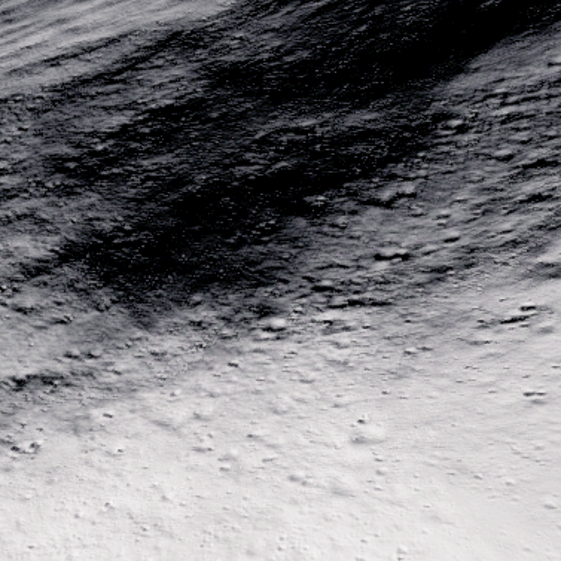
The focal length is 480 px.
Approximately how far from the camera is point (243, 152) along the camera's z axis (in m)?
48.0

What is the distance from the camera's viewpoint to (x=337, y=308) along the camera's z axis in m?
31.5

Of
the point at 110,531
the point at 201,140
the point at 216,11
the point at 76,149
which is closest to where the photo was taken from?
the point at 110,531

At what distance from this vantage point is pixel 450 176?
36.6m

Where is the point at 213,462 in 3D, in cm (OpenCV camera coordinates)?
(-333, 900, 2264)

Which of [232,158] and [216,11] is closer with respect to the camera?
[232,158]

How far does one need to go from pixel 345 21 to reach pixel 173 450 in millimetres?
53702

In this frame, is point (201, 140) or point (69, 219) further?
point (201, 140)

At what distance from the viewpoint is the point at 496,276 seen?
28006 millimetres

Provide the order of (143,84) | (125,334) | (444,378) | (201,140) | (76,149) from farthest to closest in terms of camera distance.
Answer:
(143,84) → (76,149) → (201,140) → (125,334) → (444,378)

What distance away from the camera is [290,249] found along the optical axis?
37.3 m

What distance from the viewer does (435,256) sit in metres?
31.4

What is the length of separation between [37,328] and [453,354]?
3001 cm

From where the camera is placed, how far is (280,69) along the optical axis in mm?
56604

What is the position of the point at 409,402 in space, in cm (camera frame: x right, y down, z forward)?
(619, 596, 2286)

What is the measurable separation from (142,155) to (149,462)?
37264 mm

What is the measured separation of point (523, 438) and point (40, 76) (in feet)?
275

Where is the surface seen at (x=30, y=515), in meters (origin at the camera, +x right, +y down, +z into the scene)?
(-12.51, 11.77, 22.21)

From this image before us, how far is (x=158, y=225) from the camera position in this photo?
4366 cm

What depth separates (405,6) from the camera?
184 feet

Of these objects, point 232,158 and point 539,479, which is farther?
point 232,158

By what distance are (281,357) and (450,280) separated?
1117cm

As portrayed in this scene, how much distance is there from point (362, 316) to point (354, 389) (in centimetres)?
622
